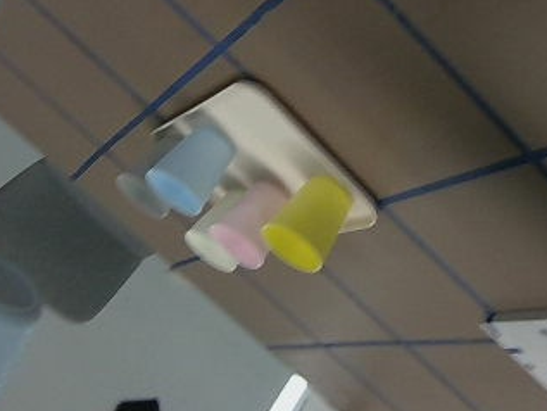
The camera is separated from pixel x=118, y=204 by 141.8 centimeters.
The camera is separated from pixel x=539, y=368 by 93.3 centimeters.
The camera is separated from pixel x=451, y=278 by 91.5 centimeters.
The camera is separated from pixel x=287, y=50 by 74.7 centimeters.
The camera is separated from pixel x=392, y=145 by 76.7 centimeters.
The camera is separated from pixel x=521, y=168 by 67.8 centimeters.
